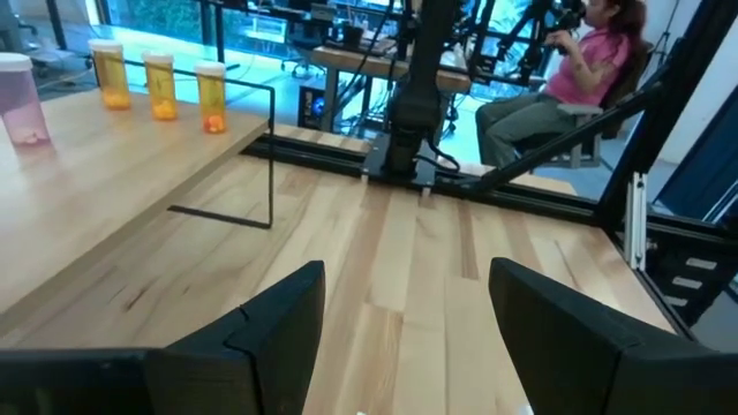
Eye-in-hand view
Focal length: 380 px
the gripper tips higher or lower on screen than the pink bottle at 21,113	lower
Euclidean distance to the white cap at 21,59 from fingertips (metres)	0.316
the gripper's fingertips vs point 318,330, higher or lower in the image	higher
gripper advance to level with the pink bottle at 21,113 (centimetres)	18.0
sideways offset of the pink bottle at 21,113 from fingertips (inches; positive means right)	-10.5
